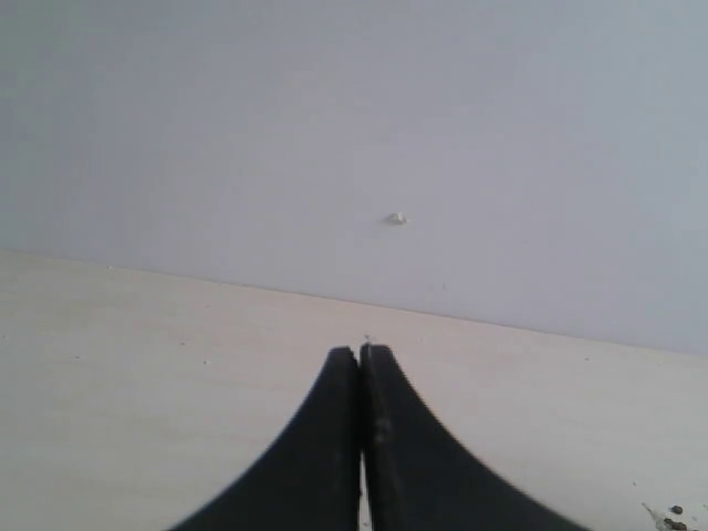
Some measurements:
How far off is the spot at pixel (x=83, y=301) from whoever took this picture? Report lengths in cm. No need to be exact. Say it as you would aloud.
Fifty-eight centimetres
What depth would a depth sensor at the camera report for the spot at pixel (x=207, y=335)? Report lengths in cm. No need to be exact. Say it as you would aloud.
Fifty-seven centimetres
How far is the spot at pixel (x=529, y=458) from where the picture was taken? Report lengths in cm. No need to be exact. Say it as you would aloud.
Forty-nine centimetres
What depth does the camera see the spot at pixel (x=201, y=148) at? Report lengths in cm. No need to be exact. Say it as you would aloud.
Sixty centimetres
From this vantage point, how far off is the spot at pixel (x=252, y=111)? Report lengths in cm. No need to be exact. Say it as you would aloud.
Fifty-nine centimetres
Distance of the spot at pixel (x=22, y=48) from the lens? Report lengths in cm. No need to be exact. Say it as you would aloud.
Fifty-five centimetres
